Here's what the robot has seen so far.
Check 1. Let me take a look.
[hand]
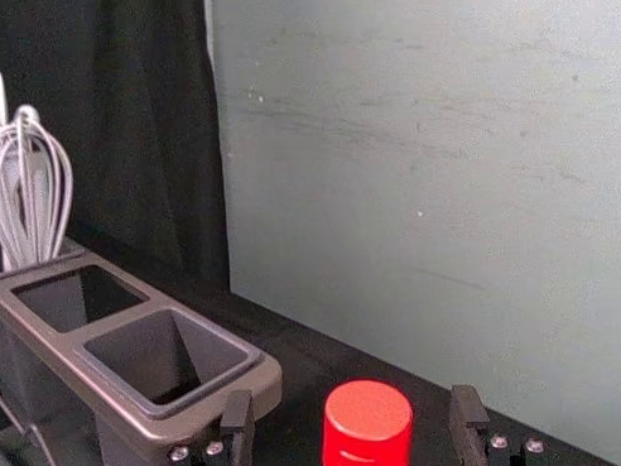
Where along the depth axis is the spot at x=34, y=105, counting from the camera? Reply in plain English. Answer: About 79 cm.
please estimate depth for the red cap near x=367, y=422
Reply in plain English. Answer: Approximately 16 cm.
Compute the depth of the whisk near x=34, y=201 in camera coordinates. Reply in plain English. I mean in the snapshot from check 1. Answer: Somewhere near 28 cm.
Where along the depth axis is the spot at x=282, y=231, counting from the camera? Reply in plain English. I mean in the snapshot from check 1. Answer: About 93 cm.
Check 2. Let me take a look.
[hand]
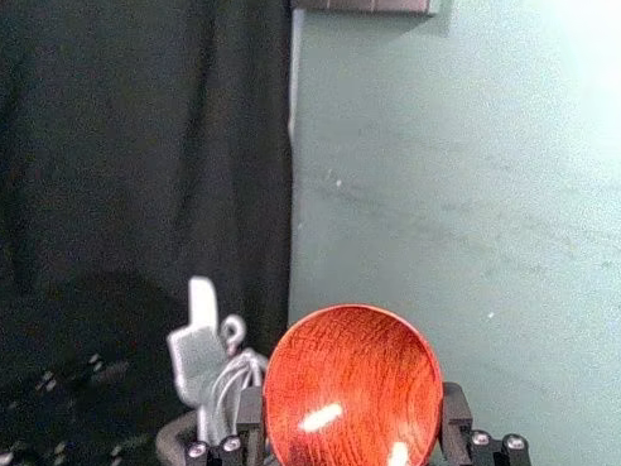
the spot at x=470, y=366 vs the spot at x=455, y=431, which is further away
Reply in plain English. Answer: The spot at x=470, y=366 is further.
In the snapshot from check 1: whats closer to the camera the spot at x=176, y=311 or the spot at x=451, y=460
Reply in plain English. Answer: The spot at x=176, y=311 is the nearer one.
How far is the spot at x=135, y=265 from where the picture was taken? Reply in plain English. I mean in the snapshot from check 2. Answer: The spot at x=135, y=265 sits about 92 cm away.
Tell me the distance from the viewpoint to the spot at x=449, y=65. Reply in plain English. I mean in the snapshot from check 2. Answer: Roughly 72 cm.
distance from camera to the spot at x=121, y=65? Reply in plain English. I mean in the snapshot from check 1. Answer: Looks like 84 cm.
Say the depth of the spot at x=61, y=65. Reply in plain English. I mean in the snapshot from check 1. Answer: Roughly 79 cm from the viewpoint.
